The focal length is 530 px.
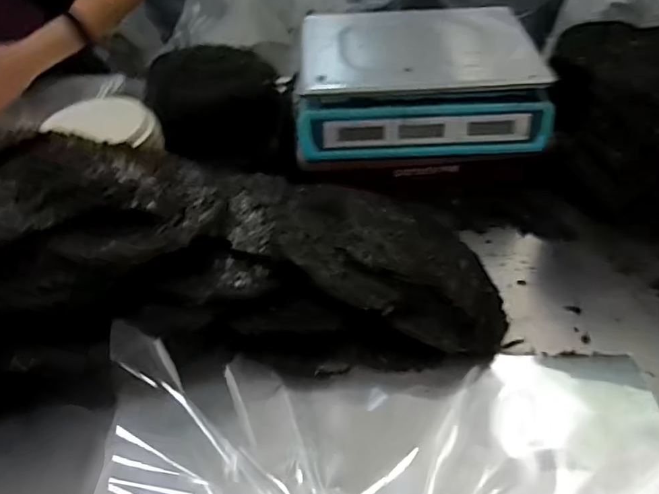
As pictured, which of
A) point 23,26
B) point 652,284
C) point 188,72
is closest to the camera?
point 652,284

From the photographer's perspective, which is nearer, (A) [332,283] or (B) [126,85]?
(A) [332,283]

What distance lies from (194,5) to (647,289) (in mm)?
2111

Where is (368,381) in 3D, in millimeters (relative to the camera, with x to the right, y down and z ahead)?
(42, 143, 567)

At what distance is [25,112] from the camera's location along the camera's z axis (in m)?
1.044

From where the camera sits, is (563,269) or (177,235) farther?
(563,269)

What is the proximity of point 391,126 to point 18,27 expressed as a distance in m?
0.771

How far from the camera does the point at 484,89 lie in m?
0.685

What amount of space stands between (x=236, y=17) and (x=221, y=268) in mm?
1964

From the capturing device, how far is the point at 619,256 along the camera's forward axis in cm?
69.0

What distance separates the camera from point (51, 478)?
0.611m

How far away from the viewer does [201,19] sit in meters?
2.211

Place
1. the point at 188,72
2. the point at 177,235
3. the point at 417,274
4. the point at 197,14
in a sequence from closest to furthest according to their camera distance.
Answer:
the point at 177,235 < the point at 417,274 < the point at 188,72 < the point at 197,14

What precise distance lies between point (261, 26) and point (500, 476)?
7.017 feet

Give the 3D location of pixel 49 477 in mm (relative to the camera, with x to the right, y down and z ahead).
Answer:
(-321, 264, 610)

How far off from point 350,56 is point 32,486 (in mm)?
663

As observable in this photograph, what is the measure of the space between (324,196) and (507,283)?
0.254 metres

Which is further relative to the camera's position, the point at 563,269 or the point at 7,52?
the point at 7,52

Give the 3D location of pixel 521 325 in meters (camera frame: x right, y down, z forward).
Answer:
(0.223, 0.091, 0.620)

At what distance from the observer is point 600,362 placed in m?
0.572

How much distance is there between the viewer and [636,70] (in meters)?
0.636

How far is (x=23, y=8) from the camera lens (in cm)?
98.7

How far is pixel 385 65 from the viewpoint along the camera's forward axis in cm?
72.3
